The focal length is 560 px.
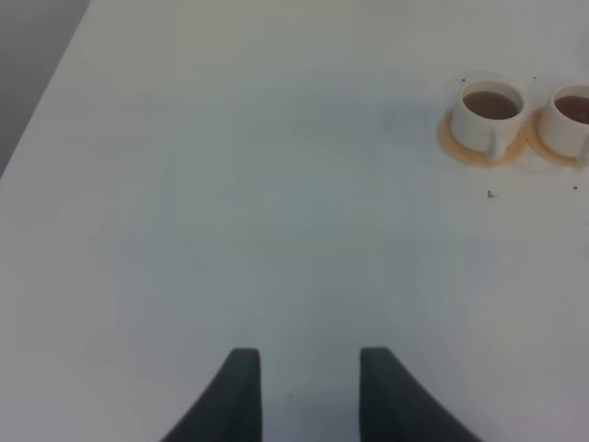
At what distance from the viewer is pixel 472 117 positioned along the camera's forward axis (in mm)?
384

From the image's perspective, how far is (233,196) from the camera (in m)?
0.40

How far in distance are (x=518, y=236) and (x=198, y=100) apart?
265 mm

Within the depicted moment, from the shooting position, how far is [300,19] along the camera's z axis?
0.51 meters

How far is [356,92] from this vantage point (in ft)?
1.48

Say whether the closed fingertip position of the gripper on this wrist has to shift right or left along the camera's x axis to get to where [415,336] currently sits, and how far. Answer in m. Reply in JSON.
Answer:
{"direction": "right", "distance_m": 0.065}

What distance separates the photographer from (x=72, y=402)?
1.053ft

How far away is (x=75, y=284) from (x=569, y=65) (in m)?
0.41

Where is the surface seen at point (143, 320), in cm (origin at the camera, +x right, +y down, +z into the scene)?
(-9.7, 6.0, 34.8)

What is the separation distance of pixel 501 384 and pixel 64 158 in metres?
0.34

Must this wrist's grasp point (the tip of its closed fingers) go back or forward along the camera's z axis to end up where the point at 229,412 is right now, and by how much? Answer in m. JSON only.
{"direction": "back", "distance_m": 0.033}

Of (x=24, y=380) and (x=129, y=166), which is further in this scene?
(x=129, y=166)

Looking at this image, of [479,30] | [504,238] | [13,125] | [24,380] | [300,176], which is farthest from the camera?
[13,125]

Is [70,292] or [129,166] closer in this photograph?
[70,292]

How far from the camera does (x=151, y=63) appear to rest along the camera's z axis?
0.49m

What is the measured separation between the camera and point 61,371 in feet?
1.09

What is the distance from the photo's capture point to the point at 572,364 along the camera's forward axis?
31.7 cm

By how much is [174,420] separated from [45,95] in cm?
30.4

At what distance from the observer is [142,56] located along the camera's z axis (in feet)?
1.61

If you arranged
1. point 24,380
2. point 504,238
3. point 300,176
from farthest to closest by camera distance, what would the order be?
point 300,176
point 504,238
point 24,380

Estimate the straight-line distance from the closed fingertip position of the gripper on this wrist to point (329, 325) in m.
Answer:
0.22

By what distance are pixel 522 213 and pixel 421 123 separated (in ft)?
0.34

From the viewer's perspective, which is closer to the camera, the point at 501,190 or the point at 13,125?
the point at 501,190

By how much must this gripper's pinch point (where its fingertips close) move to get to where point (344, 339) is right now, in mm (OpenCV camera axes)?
(23, 38, 209)

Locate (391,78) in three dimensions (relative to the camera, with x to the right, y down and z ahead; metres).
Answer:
(0.075, -0.119, 0.456)

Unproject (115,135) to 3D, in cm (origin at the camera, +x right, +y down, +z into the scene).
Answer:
(-14.4, -6.9, 44.0)

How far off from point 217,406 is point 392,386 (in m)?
0.03
